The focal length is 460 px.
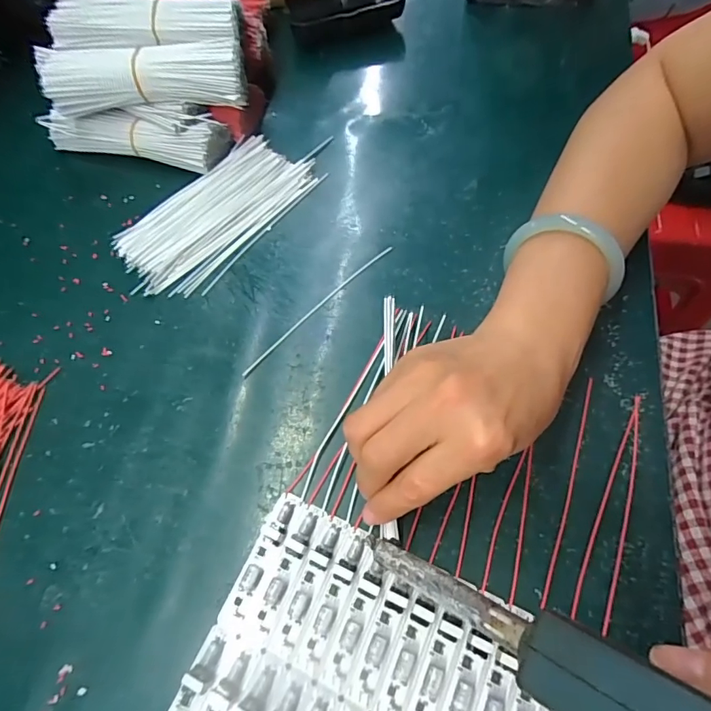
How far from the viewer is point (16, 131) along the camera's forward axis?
1.393 ft

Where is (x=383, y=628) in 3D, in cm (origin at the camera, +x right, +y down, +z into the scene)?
(1.5, 14.2, 23.8)

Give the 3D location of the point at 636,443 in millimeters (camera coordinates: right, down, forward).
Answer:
(166, 52, 271)

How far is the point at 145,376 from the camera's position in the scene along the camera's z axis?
0.310 meters

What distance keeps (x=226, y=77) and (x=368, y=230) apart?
157 millimetres

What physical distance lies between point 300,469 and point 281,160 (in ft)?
0.837

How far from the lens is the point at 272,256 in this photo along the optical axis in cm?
34.8

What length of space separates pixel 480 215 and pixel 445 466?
0.214 meters

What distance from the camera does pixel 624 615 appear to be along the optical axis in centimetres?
23.5

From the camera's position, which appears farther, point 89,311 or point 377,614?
point 89,311

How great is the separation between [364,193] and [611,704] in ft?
1.084

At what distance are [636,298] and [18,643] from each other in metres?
0.419

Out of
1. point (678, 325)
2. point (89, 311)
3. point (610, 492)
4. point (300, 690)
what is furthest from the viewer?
point (678, 325)

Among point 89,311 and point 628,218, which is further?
point 89,311

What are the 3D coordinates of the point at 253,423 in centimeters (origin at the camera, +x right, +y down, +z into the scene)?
(-6.5, 4.3, 29.2)

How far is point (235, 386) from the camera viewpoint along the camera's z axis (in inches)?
11.94

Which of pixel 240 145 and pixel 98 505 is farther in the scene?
pixel 240 145

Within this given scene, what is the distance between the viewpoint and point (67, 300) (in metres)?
0.340

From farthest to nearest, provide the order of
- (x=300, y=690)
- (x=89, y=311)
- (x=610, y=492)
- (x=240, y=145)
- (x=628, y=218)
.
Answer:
(x=240, y=145) > (x=89, y=311) > (x=628, y=218) > (x=610, y=492) > (x=300, y=690)

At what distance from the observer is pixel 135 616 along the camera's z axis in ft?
0.815

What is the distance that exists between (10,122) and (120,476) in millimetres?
375

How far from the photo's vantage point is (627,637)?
0.231 meters

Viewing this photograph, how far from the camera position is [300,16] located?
43.1 centimetres
